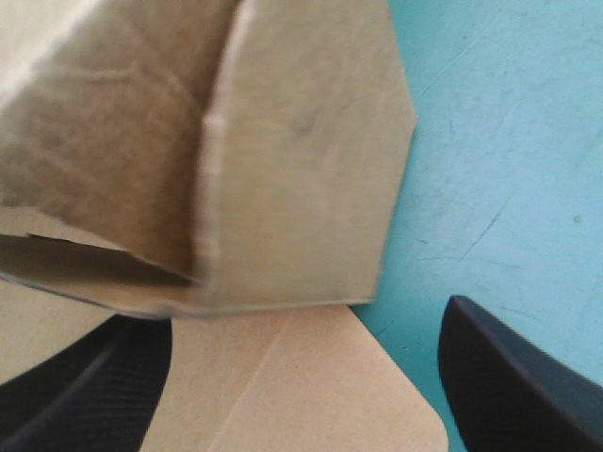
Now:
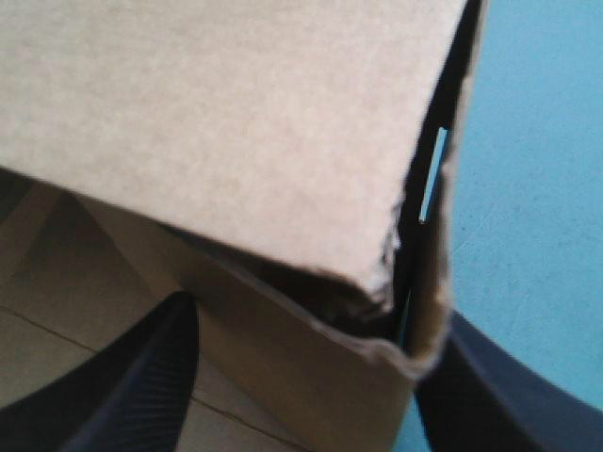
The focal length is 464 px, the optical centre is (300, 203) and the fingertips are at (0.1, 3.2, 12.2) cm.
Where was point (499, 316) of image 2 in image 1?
[486, 122]
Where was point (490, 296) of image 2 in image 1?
[481, 103]
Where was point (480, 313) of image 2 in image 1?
[468, 119]
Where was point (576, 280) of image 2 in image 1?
[573, 85]
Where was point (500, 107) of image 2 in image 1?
out of view
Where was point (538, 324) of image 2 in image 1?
[525, 128]
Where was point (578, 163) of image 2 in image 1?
out of view
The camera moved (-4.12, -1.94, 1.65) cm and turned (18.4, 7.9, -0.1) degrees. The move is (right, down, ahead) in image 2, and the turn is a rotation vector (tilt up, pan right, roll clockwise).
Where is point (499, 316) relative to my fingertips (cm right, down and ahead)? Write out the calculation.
In image 1: (486, 122)
Lens distortion: small
With the camera's turn undone = (486, 122) rotated by (-18.4, -7.9, 0.1) degrees = (414, 273)
Parallax in x = 414 - 499 = -85 px
Pixels from centre = 414 - 300 = 114 px
Depth = (focal length · move right - pixels from centre · move ahead) / parallax = (464 · (-4.12) - 114 · 1.65) / (-85) = (-1911.68 - 188.1) / (-85) = -2099.78 / (-85) = 24.7 cm
Right of the camera = (x - centre x) · depth / focal length = (499 - 300) · 24.7 / 464 = 10.6 cm
Down from the camera = (y - centre y) · depth / focal length = (316 - 203) · 24.7 / 464 = 6.0 cm
From the fingertips = (right, down, depth) - fingertips = (10.6, 6.0, 24.7) - (0.1, 3.2, 12.2) = (10.5, 2.8, 12.5) cm
Would the fingertips close on that exact spot? no
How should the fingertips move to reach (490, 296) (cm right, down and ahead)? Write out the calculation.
In image 1: (481, 103)
Lens distortion: small
With the camera's turn undone = (481, 103) rotated by (-18.4, -7.9, 0.1) degrees = (408, 255)
Parallax in x = 408 - 490 = -82 px
Pixels from centre = 408 - 300 = 108 px
Depth = (focal length · move right - pixels from centre · move ahead) / parallax = (464 · (-4.12) - 108 · 1.65) / (-82) = (-1911.68 - 178.2) / (-82) = -2089.88 / (-82) = 25.5 cm
Right of the camera ≈ 10.3 cm
Down from the camera ≈ 5.0 cm
From the fingertips = (right, down, depth) - fingertips = (10.3, 5.0, 25.5) - (0.1, 3.2, 12.2) = (10.2, 1.8, 13.3) cm
Would the fingertips close on that exact spot? no
